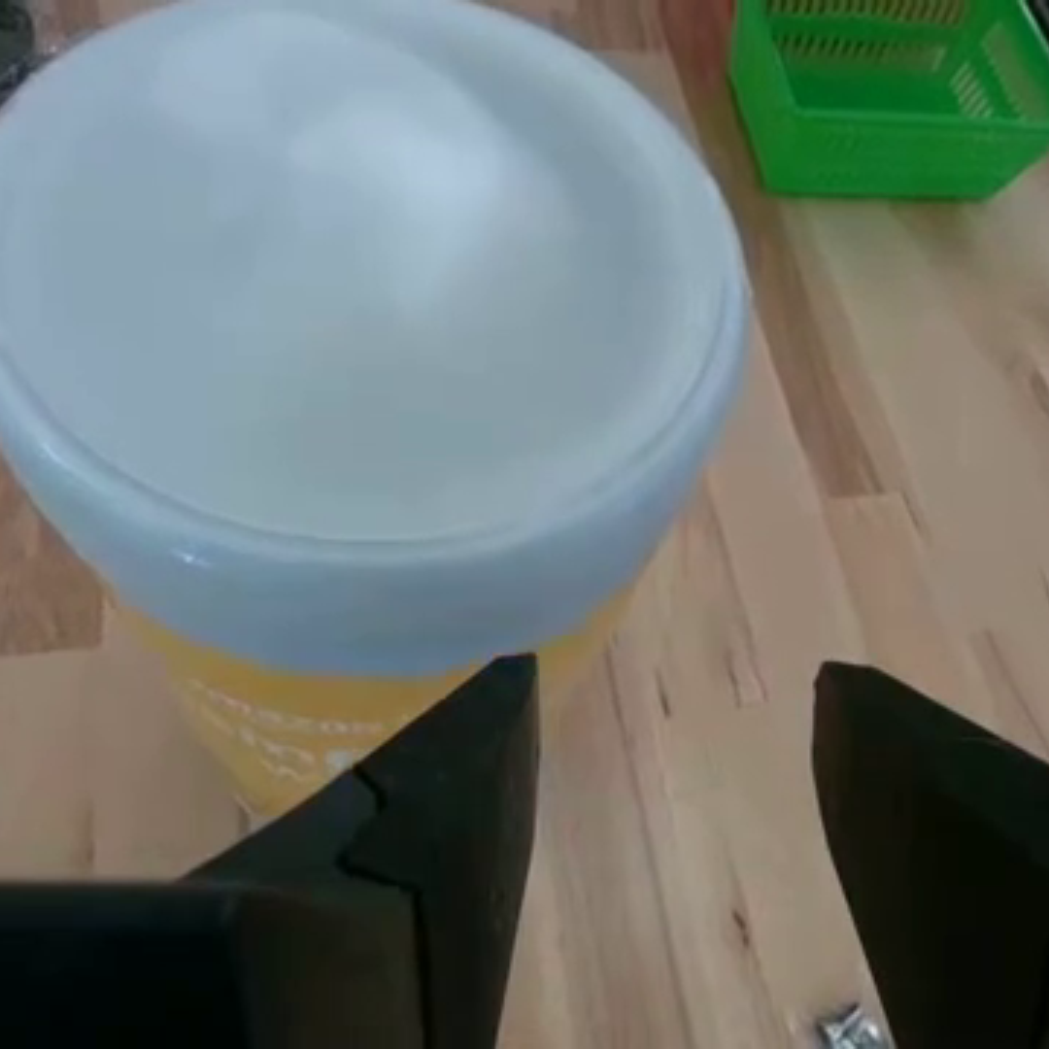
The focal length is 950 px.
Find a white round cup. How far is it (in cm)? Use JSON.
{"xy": [345, 348], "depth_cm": 11.8}
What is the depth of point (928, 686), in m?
0.35
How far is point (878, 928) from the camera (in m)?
0.09
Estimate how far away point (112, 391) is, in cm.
10.9
